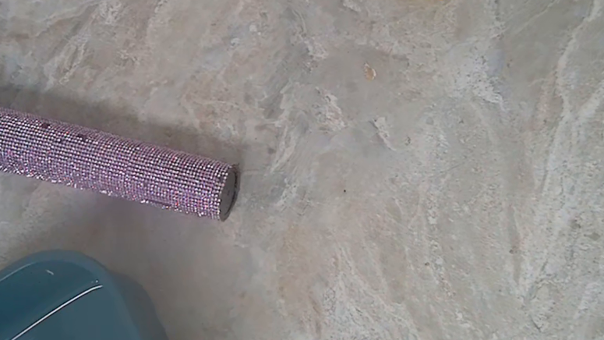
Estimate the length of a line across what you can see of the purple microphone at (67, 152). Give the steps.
Actual span ~ 4.1 cm
Edges: (61, 183), (73, 125)
Apparent span = sqrt((73 - 61)**2 + (183 - 125)**2) = 59 px
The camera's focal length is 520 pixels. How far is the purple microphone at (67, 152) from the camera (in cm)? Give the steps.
Distance = focal length * actual span / apparent span = 520 * 4.1 / 59 = 36.1 cm
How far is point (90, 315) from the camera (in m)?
0.368
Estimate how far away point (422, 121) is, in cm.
38.4
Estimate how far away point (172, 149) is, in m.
0.382
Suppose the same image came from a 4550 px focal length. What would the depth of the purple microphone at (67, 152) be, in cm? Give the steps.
Distance = focal length * actual span / apparent span = 4550 * 4.1 / 59 = 316.2 cm
